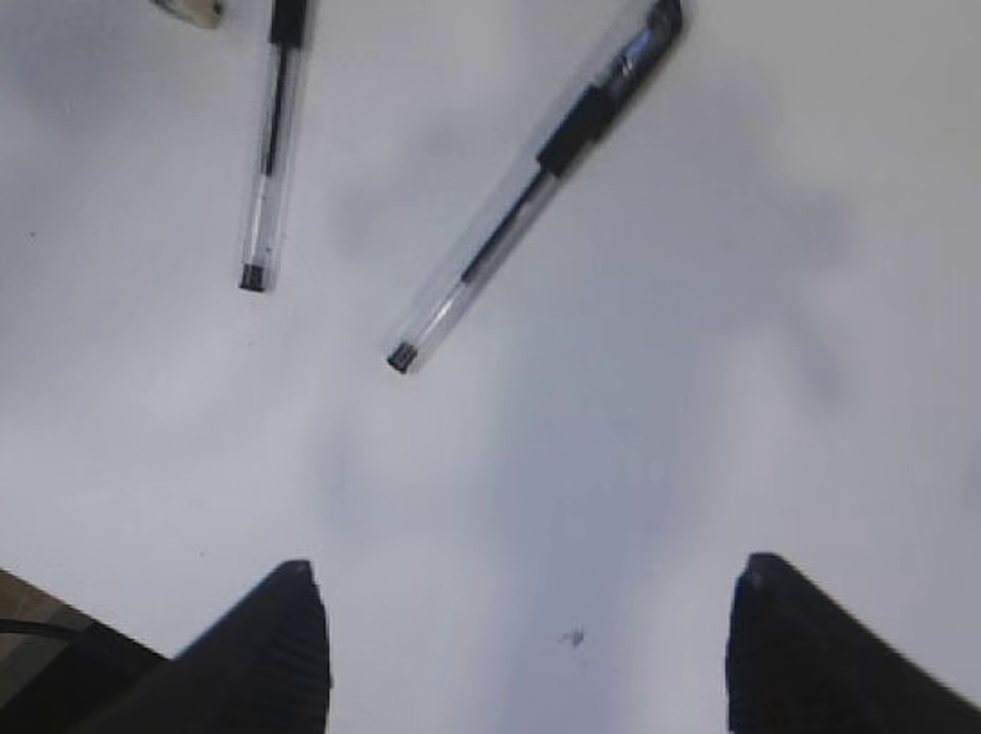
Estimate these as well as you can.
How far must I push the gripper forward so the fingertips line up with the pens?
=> 19.6 centimetres
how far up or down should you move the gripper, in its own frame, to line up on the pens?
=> up: 1.8 centimetres
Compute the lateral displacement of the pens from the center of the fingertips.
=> right: 0.9 centimetres
